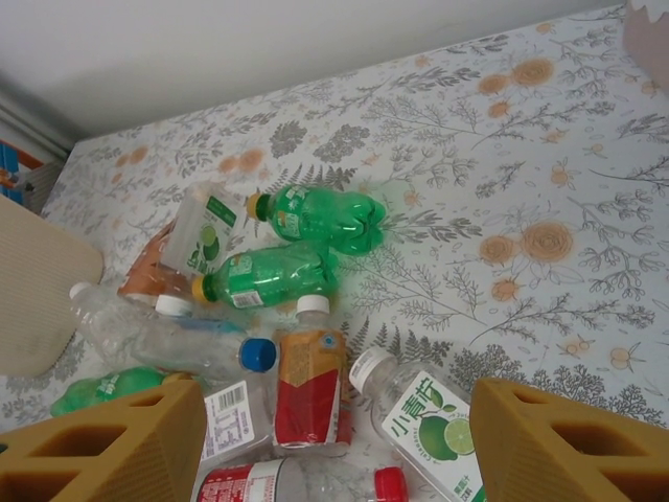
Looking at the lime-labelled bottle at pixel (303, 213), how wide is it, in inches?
around 2.1 in
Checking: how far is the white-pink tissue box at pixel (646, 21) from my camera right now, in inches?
around 13.7 in
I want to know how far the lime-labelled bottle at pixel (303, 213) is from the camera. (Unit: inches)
around 15.9 in
